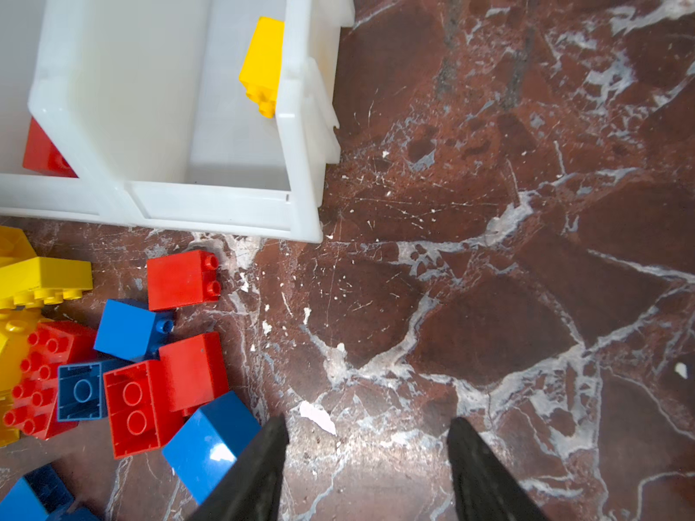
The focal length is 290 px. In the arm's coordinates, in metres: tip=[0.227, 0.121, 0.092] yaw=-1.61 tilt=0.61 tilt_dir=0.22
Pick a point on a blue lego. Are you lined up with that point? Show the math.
Blue lego: at (201, 453)
Going straight down, the gripper lands at: (385, 367)
Gap right in the picture ≈ -0.097 m
Gap up in the picture ≈ -0.038 m
Picture right, in the arm's axes = (cos(yaw), sin(yaw)) = (cos(-1.61), sin(-1.61)) = (-0.039, -0.999)
Picture up, in the arm's axes = (-sin(yaw), cos(yaw)) = (0.999, -0.039)
Move = gap right × picture right + gap up × picture up = -0.097 × (-0.039, -0.999) + (-0.038) × (0.999, -0.039) = (-0.034, 0.098) m
Goal = tip + move = (0.227, 0.121) + (-0.034, 0.098) = (0.193, 0.219) m
Length of the move = √((-0.034)² + 0.098²) = 0.104 m
Lined up (within 0.02 m)? 0.104 ≥ 0.02, so no
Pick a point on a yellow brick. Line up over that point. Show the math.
Yellow brick: at (259, 77)
Going straight down, the gripper lands at: (385, 367)
Gap right in the picture ≈ -0.066 m
Gap up in the picture ≈ 0.159 m
Picture right, in the arm's axes = (cos(yaw), sin(yaw)) = (cos(-1.61), sin(-1.61)) = (-0.039, -0.999)
Picture up, in the arm's axes = (-sin(yaw), cos(yaw)) = (0.999, -0.039)
Move = gap right × picture right + gap up × picture up = -0.066 × (-0.039, -0.999) + 0.159 × (0.999, -0.039) = (0.161, 0.060) m
Goal = tip + move = (0.227, 0.121) + (0.161, 0.060) = (0.388, 0.181) m
Length of the move = √(0.161² + 0.060²) = 0.172 m
Lined up before moving (within 0.02 m)? 0.172 ≥ 0.02, so no
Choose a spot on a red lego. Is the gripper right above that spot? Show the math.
Red lego: at (184, 283)
Going straight down, the gripper lands at: (385, 367)
Gap right in the picture ≈ -0.125 m
Gap up in the picture ≈ 0.049 m
Picture right, in the arm's axes = (cos(yaw), sin(yaw)) = (cos(-1.61), sin(-1.61)) = (-0.039, -0.999)
Picture up, in the arm's axes = (-sin(yaw), cos(yaw)) = (0.999, -0.039)
Move = gap right × picture right + gap up × picture up = -0.125 × (-0.039, -0.999) + 0.049 × (0.999, -0.039) = (0.054, 0.123) m
Goal = tip + move = (0.227, 0.121) + (0.054, 0.123) = (0.281, 0.244) m
Length of the move = √(0.054² + 0.123²) = 0.134 m
Lined up (within 0.02 m)? 0.134 ≥ 0.02, so no
